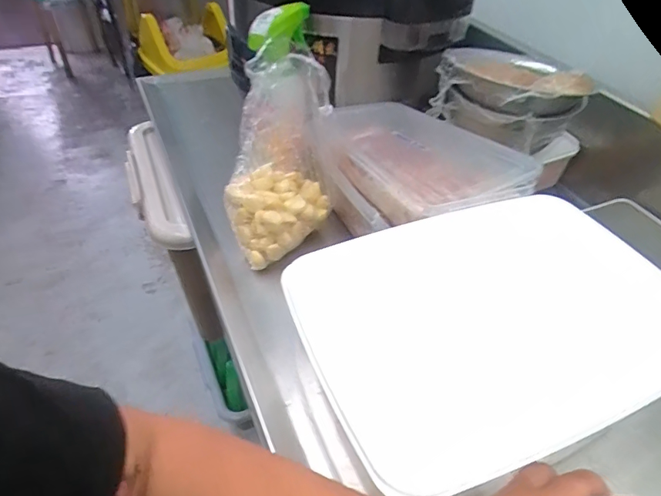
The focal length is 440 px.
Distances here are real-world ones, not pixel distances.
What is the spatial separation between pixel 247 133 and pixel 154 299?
128.2 cm

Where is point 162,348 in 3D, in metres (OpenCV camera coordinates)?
(-0.567, 0.338, 1.495)

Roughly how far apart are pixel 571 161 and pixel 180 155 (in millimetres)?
792

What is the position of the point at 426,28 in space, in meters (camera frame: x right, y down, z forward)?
(0.129, -0.295, 0.598)

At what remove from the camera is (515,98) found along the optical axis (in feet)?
1.618

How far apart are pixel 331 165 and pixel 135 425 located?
0.381 m

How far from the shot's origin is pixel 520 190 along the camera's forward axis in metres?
0.457

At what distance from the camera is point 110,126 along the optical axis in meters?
2.200

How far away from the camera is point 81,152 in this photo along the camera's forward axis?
223.9 cm

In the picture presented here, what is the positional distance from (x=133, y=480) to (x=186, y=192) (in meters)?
0.978

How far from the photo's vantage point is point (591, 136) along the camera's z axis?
0.684m

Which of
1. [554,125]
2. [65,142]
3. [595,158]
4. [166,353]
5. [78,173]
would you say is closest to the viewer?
[554,125]

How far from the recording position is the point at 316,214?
1.836 ft

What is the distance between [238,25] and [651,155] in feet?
2.365

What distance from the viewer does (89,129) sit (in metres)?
2.270

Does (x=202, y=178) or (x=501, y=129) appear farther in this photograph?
(x=202, y=178)

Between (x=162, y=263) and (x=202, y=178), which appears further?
(x=162, y=263)

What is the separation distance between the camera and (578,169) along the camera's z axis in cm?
71.8

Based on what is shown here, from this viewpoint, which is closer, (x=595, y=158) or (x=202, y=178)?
(x=595, y=158)

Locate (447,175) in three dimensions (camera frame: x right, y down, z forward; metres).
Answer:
(0.137, -0.084, 0.520)

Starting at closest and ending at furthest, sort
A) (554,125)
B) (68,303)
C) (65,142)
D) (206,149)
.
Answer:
(554,125) < (206,149) < (68,303) < (65,142)

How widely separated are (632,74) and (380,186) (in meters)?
0.831

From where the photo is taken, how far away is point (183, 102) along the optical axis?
894 mm
